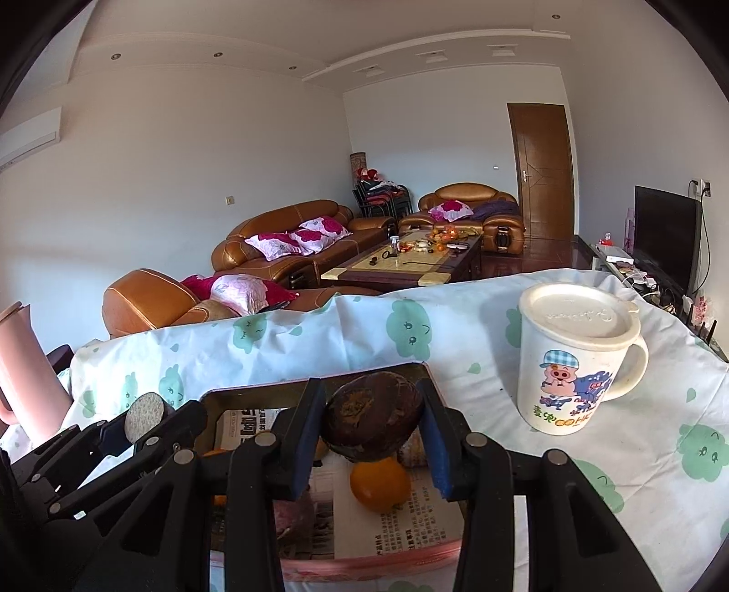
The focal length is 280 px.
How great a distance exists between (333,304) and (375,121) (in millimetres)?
4700

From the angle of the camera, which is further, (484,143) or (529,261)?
(484,143)

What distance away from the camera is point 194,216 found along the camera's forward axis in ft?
7.132

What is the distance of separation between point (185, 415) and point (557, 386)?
0.735 ft

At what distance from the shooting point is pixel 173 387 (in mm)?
264

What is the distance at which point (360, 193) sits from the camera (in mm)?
3983

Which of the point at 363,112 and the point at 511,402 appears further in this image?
the point at 363,112

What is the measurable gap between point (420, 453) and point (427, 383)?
0.260ft

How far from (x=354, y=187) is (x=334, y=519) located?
4690 mm

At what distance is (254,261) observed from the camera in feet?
7.568

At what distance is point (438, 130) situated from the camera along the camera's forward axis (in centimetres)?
348.5

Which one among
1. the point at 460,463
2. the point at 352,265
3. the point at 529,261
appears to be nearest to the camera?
the point at 460,463

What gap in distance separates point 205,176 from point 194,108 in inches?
31.68

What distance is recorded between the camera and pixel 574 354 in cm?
13.3

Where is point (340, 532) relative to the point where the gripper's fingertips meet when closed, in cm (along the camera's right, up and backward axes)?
(-1.9, -10.1, -0.6)

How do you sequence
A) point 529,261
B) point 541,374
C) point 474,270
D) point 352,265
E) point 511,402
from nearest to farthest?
point 541,374 → point 511,402 → point 352,265 → point 474,270 → point 529,261

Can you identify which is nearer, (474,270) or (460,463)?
(460,463)

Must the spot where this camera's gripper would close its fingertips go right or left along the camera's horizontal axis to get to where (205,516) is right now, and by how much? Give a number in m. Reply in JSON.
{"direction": "left", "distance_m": 0.046}

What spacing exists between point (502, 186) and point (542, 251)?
1.171 metres

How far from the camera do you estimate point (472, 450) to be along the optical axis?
6.8cm

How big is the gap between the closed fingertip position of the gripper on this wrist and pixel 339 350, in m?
0.144

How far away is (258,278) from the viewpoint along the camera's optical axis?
145.5 cm

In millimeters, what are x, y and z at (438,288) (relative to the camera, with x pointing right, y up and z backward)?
(77, 28, -300)

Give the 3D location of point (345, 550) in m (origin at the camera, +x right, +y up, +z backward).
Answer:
(-0.013, -0.143, -0.123)

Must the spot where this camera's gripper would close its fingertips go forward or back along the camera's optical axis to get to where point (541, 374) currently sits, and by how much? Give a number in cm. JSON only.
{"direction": "forward", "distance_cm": 3.2}

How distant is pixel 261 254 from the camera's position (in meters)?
2.400

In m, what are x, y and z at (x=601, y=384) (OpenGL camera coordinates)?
(0.155, -0.047, -0.134)
